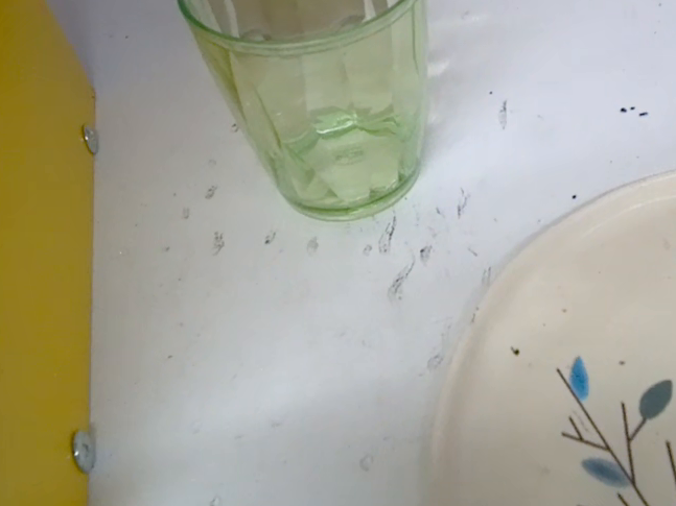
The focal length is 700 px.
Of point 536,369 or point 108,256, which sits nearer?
point 536,369

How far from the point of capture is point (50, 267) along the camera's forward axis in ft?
0.759

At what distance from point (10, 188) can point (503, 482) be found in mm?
152

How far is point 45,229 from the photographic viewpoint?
235 mm

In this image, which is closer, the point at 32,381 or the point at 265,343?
the point at 32,381

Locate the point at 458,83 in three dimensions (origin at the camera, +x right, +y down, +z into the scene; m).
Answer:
(0.053, -0.068, 0.296)

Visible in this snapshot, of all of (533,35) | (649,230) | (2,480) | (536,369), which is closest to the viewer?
(2,480)

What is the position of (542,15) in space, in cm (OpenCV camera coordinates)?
(9.8, -10.7, 31.8)

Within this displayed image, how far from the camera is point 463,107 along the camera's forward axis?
287mm

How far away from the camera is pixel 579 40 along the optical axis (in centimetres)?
30.2

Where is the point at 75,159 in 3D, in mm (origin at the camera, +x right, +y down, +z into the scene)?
(-89, -33, 280)

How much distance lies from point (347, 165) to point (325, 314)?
1.80 inches

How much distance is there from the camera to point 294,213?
26.6 centimetres

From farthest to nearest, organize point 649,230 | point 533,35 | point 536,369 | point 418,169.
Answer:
point 533,35, point 418,169, point 649,230, point 536,369

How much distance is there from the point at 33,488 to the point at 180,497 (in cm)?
3.6

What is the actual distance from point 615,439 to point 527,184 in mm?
102

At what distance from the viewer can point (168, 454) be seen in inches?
8.55

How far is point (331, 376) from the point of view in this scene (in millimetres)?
222

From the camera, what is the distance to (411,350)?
222 millimetres

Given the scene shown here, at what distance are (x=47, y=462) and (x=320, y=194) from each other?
10.4 centimetres

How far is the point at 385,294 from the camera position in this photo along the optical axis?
23.7 cm

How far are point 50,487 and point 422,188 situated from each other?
0.463 ft

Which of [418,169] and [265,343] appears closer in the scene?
[265,343]
